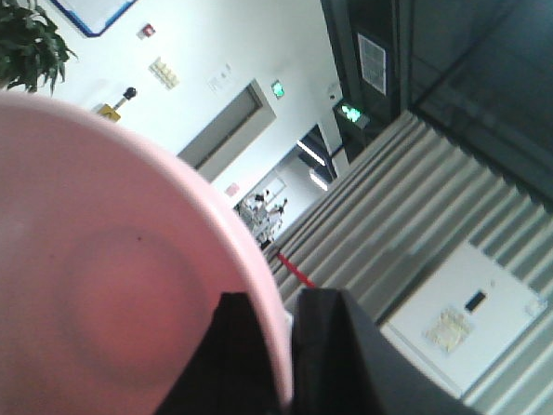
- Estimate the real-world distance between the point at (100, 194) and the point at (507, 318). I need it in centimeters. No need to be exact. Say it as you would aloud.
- Two hundred ninety-eight centimetres.
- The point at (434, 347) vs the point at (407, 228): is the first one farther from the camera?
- Nope.
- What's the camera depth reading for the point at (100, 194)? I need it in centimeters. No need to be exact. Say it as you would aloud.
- Fifteen centimetres.
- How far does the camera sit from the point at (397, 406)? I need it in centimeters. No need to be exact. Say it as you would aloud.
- Seven centimetres.
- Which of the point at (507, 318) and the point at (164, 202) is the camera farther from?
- The point at (507, 318).
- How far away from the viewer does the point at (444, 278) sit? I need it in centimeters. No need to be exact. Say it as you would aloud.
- Two hundred eighty-seven centimetres.
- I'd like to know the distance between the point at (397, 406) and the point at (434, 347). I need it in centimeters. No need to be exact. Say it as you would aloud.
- Two hundred ninety-eight centimetres.
